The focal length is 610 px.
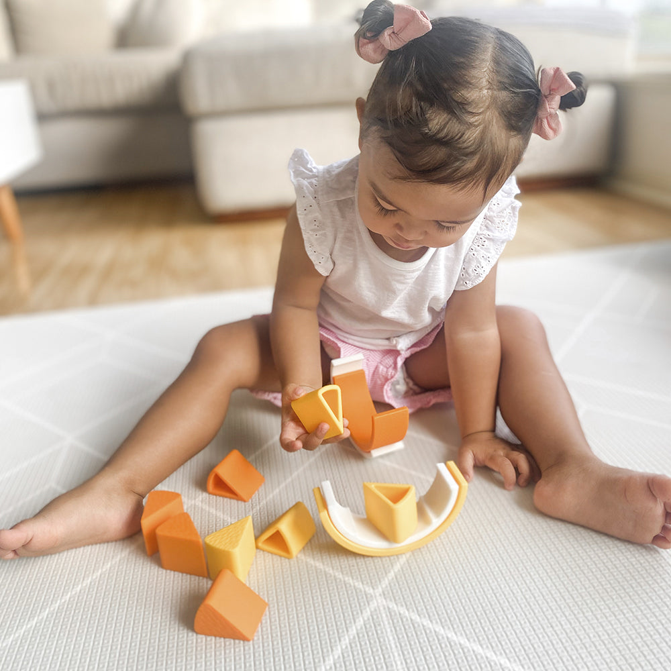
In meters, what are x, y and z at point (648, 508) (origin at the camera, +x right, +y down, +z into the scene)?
(0.25, 0.14, 0.49)

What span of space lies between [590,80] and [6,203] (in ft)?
5.32

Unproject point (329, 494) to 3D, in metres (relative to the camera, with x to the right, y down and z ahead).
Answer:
(-0.01, 0.13, 0.51)

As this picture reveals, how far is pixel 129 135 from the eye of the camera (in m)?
2.14

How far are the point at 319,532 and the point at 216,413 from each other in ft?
0.53

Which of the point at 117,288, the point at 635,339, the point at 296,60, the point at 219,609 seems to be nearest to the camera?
the point at 219,609

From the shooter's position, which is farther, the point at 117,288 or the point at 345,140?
the point at 345,140

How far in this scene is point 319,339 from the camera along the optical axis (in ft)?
2.10

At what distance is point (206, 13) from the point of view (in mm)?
2307

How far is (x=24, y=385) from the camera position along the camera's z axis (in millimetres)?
816

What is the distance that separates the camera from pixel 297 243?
61 centimetres

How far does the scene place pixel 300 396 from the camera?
542 mm

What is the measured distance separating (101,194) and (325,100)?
1079mm

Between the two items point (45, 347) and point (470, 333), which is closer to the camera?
point (470, 333)

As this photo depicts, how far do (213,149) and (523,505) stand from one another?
1311 mm

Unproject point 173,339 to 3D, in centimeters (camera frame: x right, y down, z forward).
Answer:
(-25, 1, 94)

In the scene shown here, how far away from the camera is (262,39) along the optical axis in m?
1.55

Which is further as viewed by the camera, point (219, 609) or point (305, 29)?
point (305, 29)

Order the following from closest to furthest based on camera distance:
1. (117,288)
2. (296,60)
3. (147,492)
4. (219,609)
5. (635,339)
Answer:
(219,609) < (147,492) < (635,339) < (117,288) < (296,60)

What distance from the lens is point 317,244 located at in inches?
23.5

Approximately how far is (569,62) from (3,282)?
1535 mm

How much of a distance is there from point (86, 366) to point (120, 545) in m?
0.40

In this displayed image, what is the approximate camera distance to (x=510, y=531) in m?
0.53
